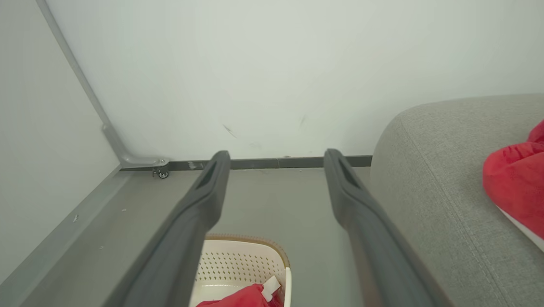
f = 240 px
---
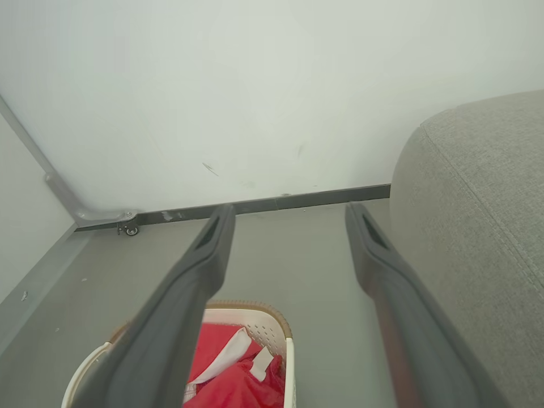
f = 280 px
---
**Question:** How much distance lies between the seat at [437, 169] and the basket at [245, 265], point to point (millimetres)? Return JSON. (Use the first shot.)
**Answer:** {"value_mm": 444}

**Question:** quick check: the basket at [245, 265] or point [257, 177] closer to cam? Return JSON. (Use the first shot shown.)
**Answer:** {"value": "basket at [245, 265]"}

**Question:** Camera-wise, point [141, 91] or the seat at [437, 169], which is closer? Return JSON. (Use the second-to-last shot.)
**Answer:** {"value": "seat at [437, 169]"}

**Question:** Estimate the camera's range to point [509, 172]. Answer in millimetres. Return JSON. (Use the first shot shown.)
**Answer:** {"value_mm": 240}

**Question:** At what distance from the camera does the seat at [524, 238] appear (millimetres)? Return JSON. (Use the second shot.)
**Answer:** {"value_mm": 224}

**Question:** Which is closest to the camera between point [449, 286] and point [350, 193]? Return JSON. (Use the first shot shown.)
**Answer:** {"value": "point [350, 193]"}

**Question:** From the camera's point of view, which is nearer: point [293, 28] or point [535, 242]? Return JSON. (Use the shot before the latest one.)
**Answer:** {"value": "point [535, 242]"}

